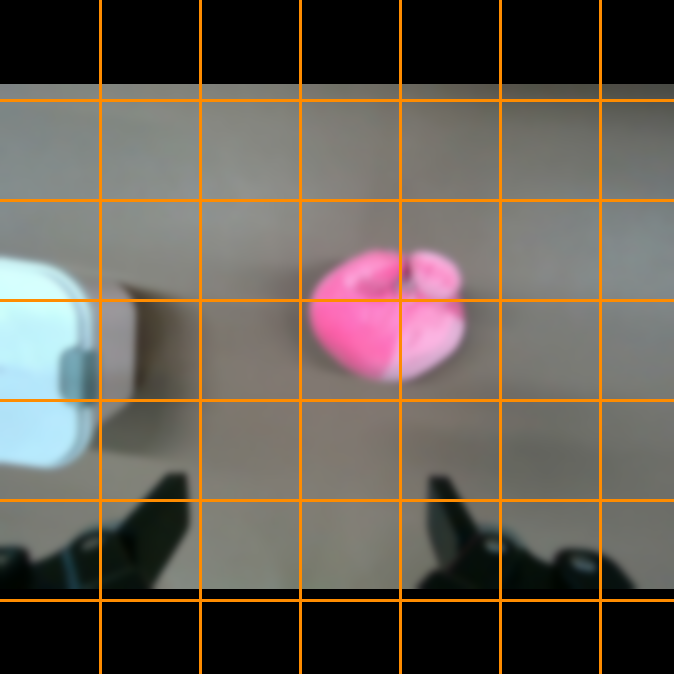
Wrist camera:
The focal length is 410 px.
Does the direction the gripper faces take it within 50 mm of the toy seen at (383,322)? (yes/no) no
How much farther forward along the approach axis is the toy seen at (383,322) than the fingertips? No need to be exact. 265 mm
